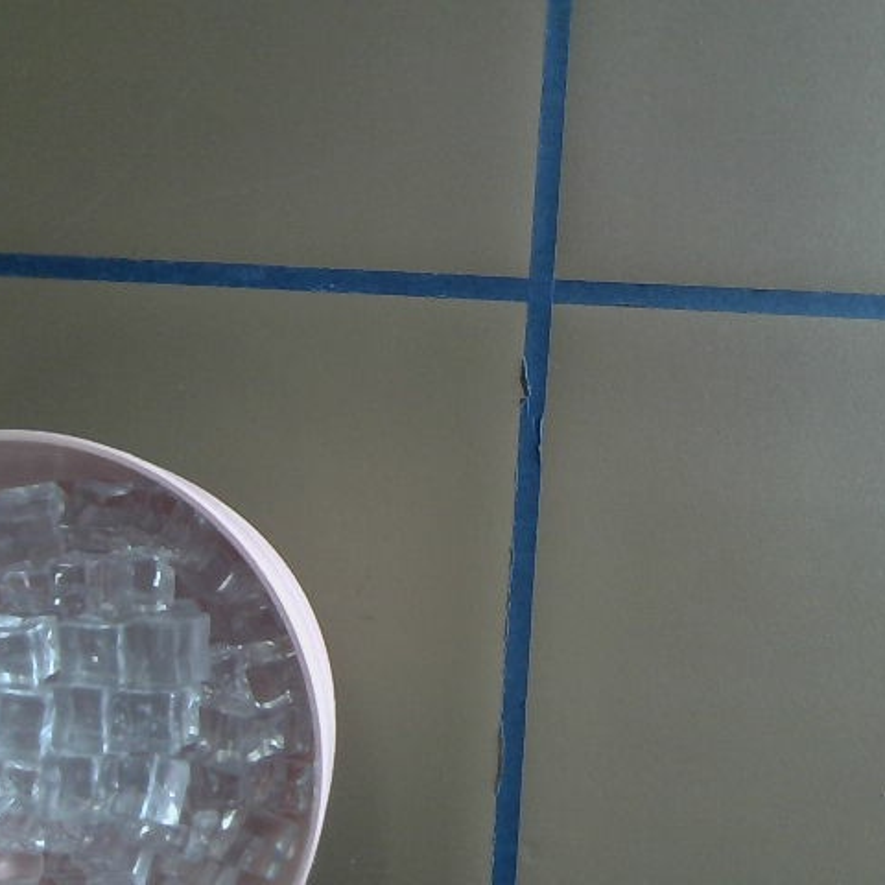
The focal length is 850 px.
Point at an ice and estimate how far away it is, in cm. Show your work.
Location: (10, 653)
Edges: (9, 616), (9, 686)
Span in the image = 686 - 616 = 70 px
Real span ≈ 2.5 cm
Depth = focal length * real span / span in the image = 850 * 2.5 / 70 = 30.4 cm
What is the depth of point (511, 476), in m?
0.355
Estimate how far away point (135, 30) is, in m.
0.364
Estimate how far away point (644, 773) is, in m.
0.351
